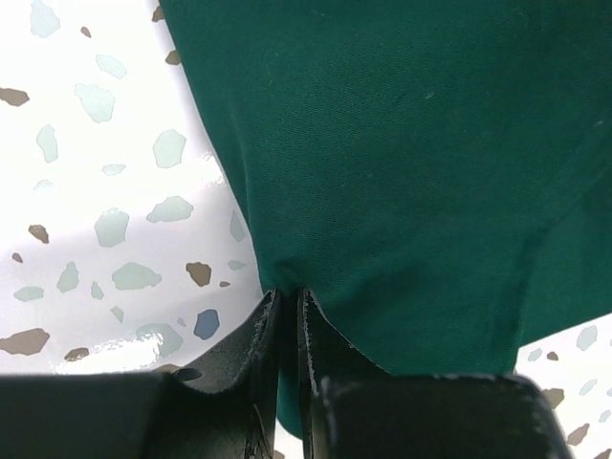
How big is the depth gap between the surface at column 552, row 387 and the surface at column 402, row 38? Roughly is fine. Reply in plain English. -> The surface at column 552, row 387 is 82 mm farther back.
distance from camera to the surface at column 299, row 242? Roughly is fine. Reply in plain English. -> Maybe 167 mm.
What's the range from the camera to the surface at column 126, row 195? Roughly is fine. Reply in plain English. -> Maybe 174 mm.
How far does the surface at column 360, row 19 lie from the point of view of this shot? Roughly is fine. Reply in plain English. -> 165 mm or so.
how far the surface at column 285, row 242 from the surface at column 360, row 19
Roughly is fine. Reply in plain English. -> It comes to 105 mm.
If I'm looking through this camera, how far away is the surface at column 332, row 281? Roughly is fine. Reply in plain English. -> The camera is 171 mm from the surface at column 332, row 281.
